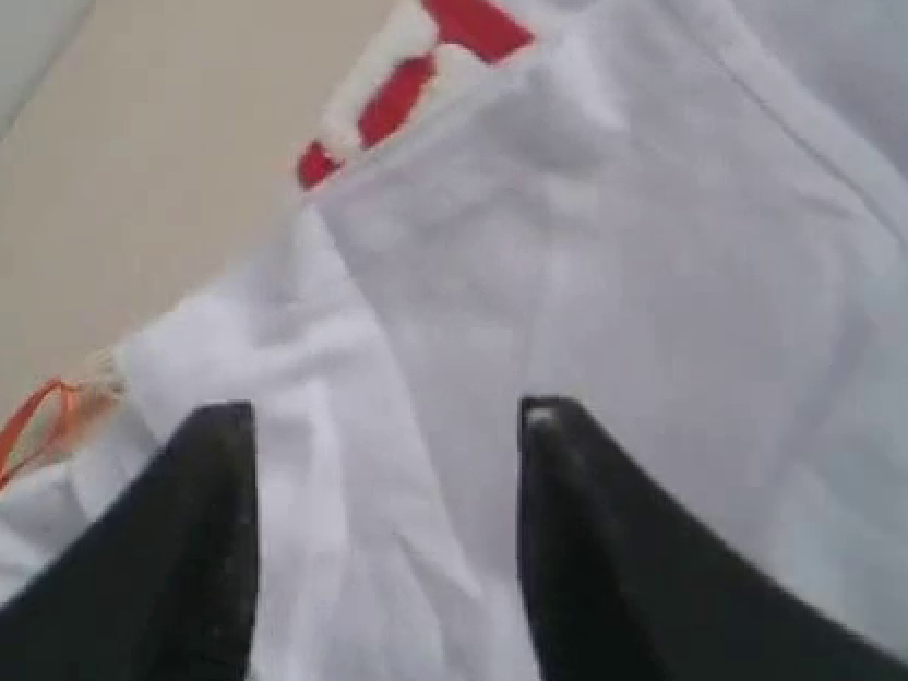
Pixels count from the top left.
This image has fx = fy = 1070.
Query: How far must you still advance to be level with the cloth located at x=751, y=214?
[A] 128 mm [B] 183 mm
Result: A
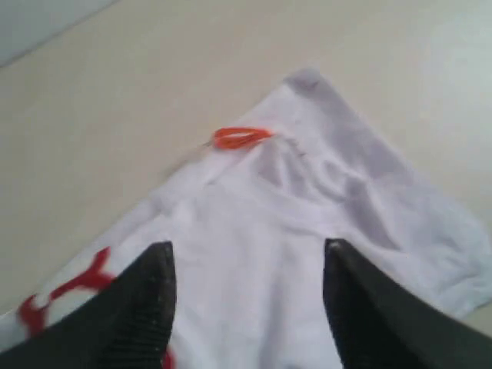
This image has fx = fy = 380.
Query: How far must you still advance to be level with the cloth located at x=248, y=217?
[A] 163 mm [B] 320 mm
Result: A
